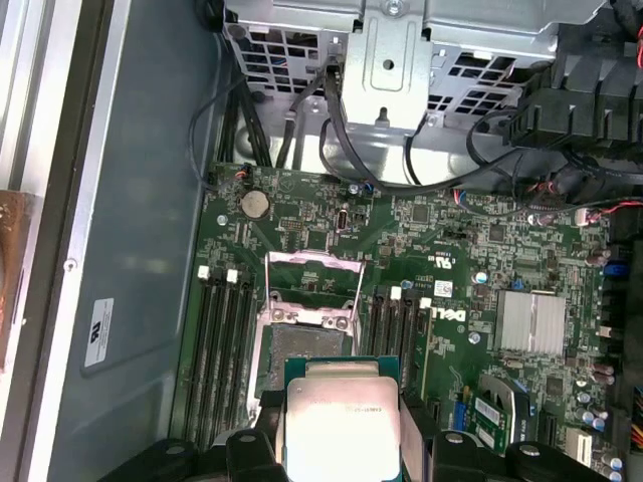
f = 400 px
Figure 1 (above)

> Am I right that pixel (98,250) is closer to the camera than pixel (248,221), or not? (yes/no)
Yes.
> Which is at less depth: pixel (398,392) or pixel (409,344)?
Pixel (398,392).
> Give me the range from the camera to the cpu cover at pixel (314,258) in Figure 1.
0.292 m.
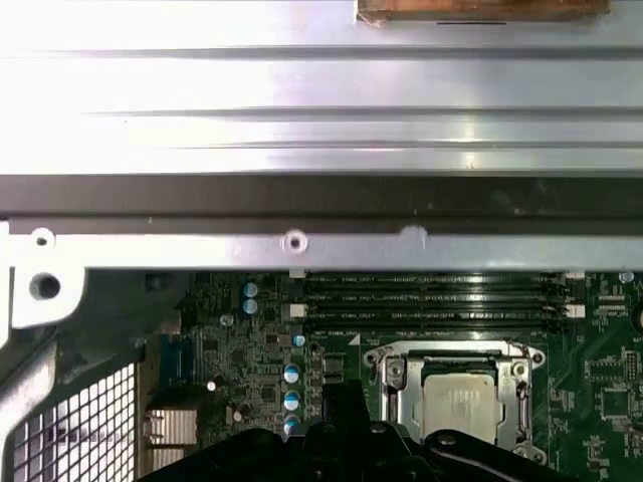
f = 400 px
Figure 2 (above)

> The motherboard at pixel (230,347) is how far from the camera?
0.224 m.
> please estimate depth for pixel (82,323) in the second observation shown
0.103 m.
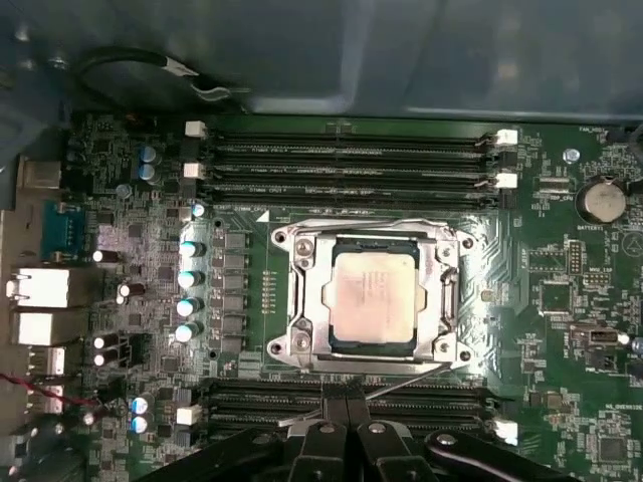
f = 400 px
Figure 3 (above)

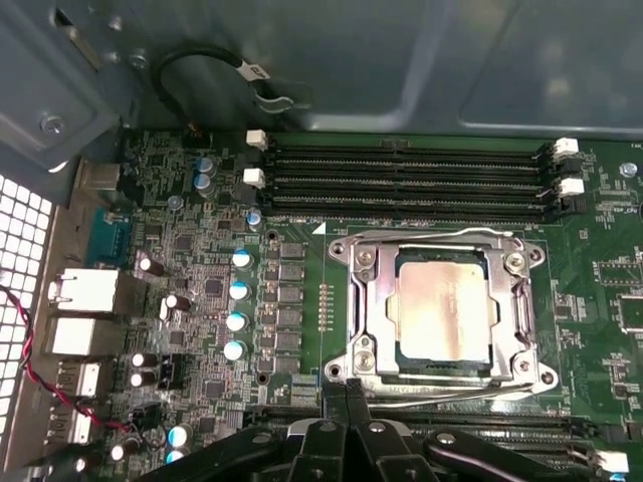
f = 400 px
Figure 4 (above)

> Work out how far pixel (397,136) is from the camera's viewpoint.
0.205 m.
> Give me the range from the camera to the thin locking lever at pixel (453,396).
0.172 m.
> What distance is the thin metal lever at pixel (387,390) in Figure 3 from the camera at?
0.195 m.
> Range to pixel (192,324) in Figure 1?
0.291 m.
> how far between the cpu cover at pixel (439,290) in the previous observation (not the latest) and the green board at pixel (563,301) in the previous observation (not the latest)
0.065 m.
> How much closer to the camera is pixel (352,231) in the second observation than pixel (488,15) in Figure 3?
0.044 m.
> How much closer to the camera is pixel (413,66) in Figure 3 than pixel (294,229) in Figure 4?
0.040 m.
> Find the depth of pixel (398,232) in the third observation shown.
0.198 m.
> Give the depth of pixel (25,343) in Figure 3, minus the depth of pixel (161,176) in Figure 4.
-0.029 m.
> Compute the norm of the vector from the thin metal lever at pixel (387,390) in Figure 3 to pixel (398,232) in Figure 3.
0.078 m.
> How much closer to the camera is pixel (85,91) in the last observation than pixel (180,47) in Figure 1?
0.092 m.
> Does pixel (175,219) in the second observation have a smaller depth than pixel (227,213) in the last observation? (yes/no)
Yes.
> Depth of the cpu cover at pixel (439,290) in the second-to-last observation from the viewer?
0.193 m.
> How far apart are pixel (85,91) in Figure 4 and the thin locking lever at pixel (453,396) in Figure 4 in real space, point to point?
0.187 m.
